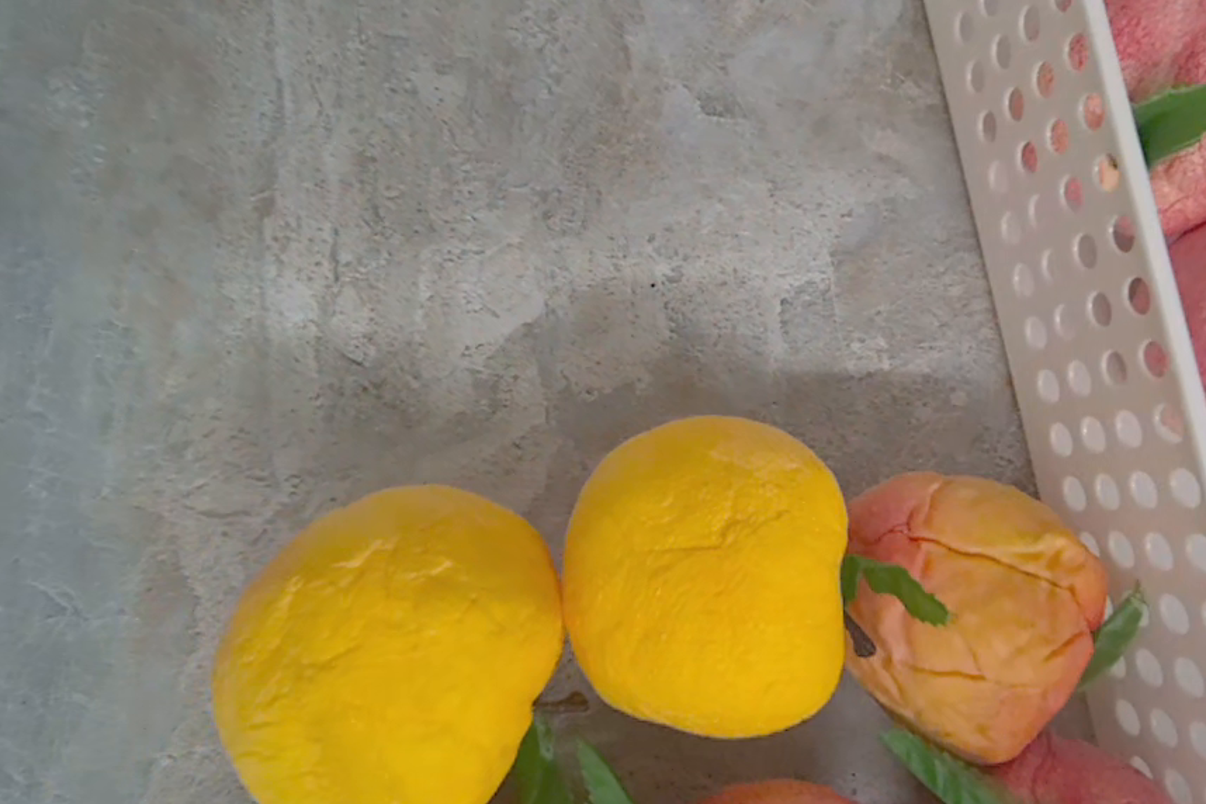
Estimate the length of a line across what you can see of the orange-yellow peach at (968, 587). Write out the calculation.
Actual span ≈ 6.0 cm
Edges: (902, 720), (1017, 490)
Span in the image = √((1017 - 902)² + (720 - 490)²) = 257 px
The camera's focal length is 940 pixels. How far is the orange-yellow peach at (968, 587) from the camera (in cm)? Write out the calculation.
Depth = focal length × actual span / span in the image = 940 × 6.0 / 257 = 21.9 cm
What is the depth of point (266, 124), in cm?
25.1
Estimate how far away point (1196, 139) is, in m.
0.24
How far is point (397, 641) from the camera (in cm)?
17.5
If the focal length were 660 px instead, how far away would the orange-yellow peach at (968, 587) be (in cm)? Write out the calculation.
Depth = focal length × actual span / span in the image = 660 × 6.0 / 257 = 15.4 cm
